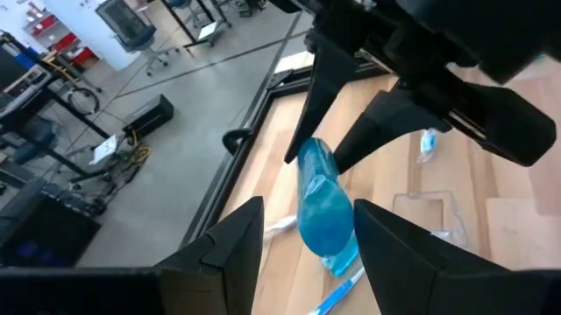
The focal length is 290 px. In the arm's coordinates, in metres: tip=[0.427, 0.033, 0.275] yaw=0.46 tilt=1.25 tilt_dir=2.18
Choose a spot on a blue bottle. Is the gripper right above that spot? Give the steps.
Blue bottle: at (326, 224)
Spot straight below the gripper: (309, 209)
Gap right in the image ≈ 0.005 m
Gap up in the image ≈ -0.006 m
Image right, in the arm's axes = (cos(yaw), sin(yaw)) = (cos(0.46), sin(0.46)) = (0.896, 0.444)
Image up, in the arm's axes = (-sin(yaw), cos(yaw)) = (-0.444, 0.896)
Move = gap right × image right + gap up × image up = 0.005 × (0.896, 0.444) + (-0.006) × (-0.444, 0.896) = (0.007, -0.003) m
Target = tip + move = (0.427, 0.033) + (0.007, -0.003) = (0.434, 0.030) m
Length of the move = √(0.007² + (-0.003)²) = 0.008 m
Lined up (within 0.02 m)? 0.008 < 0.02, so yes
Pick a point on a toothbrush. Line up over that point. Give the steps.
Toothbrush: at (337, 294)
Spot straight below the gripper: (309, 209)
Gap right in the image ≈ -0.054 m (as if seen from straight overhead; perspective puts the point's pixel right of the landing spot)
Gap up in the image ≈ 0.079 m (as if seen from straight overhead; perspective puts the point's pixel below the landing spot)
Image right, in the arm's axes = (cos(yaw), sin(yaw)) = (cos(0.46), sin(0.46)) = (0.896, 0.444)
Image up, in the arm's axes = (-sin(yaw), cos(yaw)) = (-0.444, 0.896)
Move = gap right × image right + gap up × image up = -0.054 × (0.896, 0.444) + 0.079 × (-0.444, 0.896) = (-0.083, 0.047) m
Target = tip + move = (0.427, 0.033) + (-0.083, 0.047) = (0.344, 0.080) m
Length of the move = √((-0.083)² + 0.047²) = 0.095 m
Lined up before the move (within 0.02 m)? 0.095 ≥ 0.02, so no
